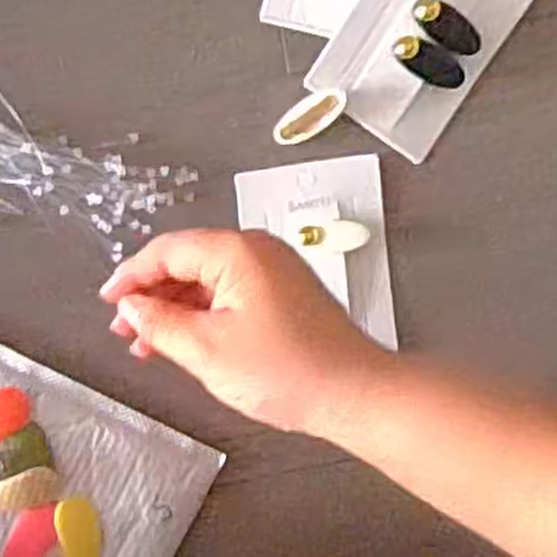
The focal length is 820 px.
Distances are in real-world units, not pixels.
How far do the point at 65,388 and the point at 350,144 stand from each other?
196 millimetres

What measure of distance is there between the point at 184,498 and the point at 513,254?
21.7cm

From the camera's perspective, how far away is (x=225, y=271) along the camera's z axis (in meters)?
0.320

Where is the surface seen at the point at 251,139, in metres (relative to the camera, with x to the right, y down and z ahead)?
(-0.016, -0.070, 0.441)

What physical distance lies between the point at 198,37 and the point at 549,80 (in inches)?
7.12

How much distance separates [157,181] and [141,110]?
3.7 cm

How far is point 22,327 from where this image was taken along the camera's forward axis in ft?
1.387

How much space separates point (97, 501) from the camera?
42.1 cm

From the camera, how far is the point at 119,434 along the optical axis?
0.426 m

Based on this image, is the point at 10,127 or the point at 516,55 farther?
the point at 516,55

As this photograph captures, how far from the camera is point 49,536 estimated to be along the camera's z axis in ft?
1.373

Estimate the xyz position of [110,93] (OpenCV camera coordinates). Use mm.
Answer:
(-88, -95, 432)

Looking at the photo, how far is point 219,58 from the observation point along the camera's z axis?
1.445ft

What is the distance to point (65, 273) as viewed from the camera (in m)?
0.427

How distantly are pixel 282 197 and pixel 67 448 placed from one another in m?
0.175

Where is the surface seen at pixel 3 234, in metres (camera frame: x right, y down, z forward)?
(-0.147, -0.024, 0.426)

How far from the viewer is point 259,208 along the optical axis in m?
0.441

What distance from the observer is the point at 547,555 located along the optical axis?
31.4cm

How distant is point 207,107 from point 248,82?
0.024 m
